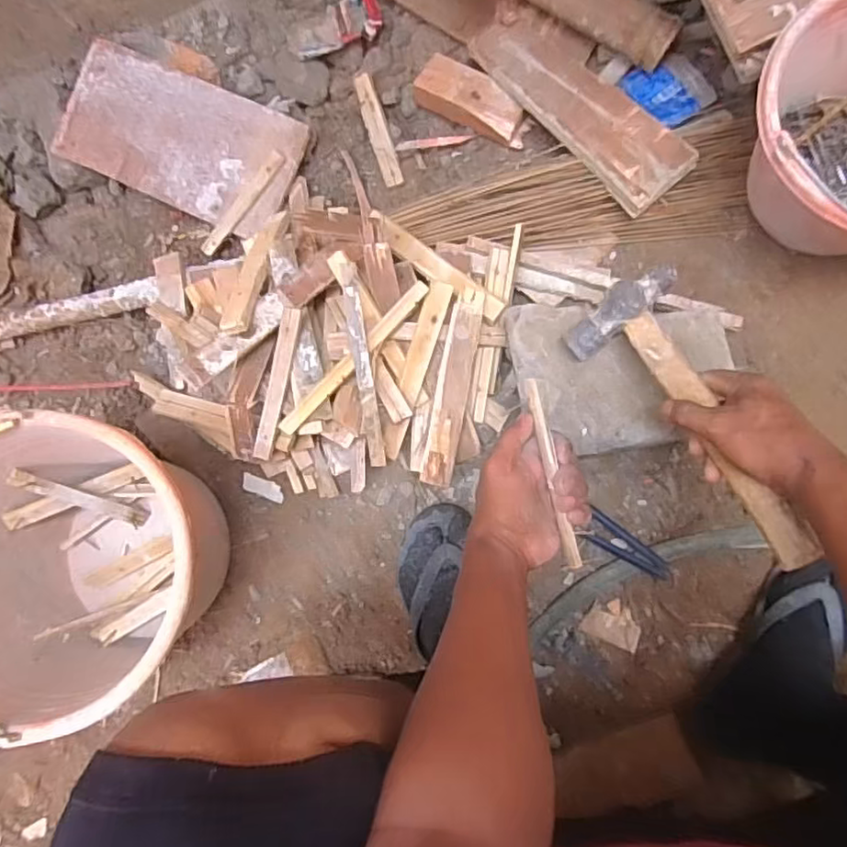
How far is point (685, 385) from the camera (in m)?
0.52
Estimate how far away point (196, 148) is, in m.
0.80
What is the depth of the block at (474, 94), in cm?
77.9
